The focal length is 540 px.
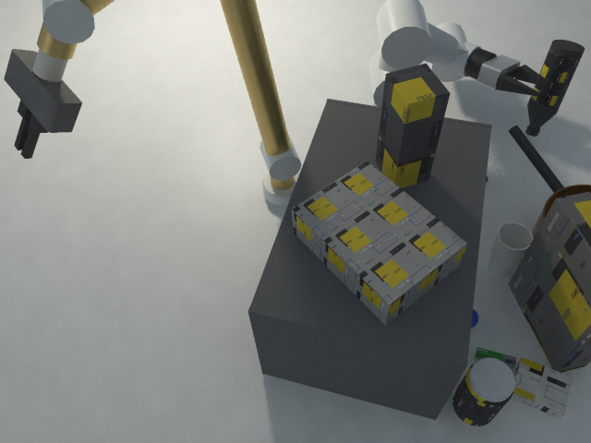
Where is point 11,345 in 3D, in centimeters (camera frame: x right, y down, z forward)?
(-54.8, 24.0, 103.8)

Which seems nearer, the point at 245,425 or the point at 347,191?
the point at 347,191

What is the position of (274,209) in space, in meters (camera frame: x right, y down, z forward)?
(-0.047, -0.026, 1.213)

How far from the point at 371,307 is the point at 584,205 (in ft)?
1.26

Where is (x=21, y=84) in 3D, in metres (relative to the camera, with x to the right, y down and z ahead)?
(-0.446, -0.223, 0.876)

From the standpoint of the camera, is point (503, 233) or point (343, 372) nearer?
point (343, 372)

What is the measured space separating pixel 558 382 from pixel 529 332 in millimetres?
110

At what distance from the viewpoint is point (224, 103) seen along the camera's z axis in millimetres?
1433

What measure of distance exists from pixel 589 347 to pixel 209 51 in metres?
1.23

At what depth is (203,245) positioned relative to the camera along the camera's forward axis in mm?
1163

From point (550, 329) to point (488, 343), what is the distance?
111 millimetres

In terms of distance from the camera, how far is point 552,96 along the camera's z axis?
119.2cm

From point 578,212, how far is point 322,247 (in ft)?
1.33

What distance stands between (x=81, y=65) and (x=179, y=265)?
2.557ft

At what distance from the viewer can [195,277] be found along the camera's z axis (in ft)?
3.66

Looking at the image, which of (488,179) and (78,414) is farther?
(488,179)

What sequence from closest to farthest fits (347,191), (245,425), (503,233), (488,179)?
(347,191), (245,425), (503,233), (488,179)

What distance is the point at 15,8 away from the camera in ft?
5.72

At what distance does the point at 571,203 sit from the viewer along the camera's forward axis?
2.791ft

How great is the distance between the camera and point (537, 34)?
1563 mm

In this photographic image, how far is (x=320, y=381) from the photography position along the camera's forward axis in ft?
3.07

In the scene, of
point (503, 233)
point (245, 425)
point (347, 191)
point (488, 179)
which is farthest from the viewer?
point (488, 179)

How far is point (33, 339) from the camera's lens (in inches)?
41.12
